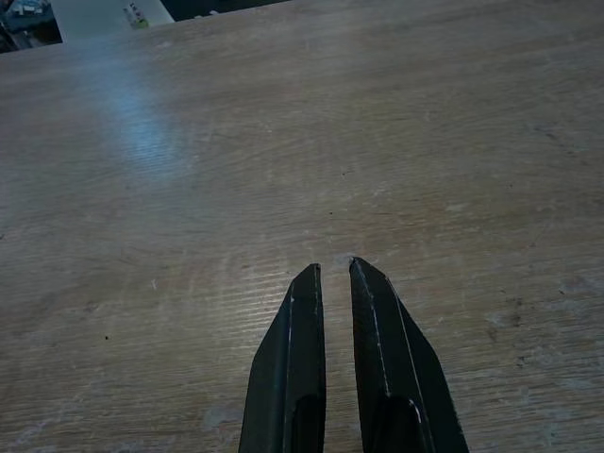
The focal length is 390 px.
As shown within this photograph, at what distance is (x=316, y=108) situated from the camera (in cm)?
28.2

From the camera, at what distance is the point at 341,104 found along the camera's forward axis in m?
0.279

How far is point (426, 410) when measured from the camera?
0.203 ft

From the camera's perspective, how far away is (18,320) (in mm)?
188

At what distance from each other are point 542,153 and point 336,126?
12.3cm

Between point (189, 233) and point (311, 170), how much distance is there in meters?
0.080

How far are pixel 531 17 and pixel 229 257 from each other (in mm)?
339

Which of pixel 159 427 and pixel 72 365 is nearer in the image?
pixel 159 427

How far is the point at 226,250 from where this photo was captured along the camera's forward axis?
0.647ft

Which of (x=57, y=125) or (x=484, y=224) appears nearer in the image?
(x=484, y=224)

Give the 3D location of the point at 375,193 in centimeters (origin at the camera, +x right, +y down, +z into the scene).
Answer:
(3.9, -1.7, 20.8)

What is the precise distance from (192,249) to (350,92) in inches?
6.72

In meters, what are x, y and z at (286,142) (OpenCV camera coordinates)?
(-0.011, -0.055, 0.256)

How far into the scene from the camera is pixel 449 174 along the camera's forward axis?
0.210 metres

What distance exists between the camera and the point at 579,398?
0.413 ft

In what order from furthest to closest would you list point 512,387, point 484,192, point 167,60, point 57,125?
point 167,60 > point 57,125 > point 484,192 > point 512,387

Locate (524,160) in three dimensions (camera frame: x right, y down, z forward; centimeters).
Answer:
(12.0, -3.5, 20.7)

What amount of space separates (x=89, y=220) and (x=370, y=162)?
0.172 meters

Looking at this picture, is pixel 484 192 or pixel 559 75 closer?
pixel 484 192

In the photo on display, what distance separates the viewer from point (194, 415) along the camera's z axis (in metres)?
0.143

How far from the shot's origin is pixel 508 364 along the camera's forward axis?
0.448ft

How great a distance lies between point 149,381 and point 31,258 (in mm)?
119

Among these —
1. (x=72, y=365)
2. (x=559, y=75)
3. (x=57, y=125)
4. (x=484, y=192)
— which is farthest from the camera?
(x=57, y=125)
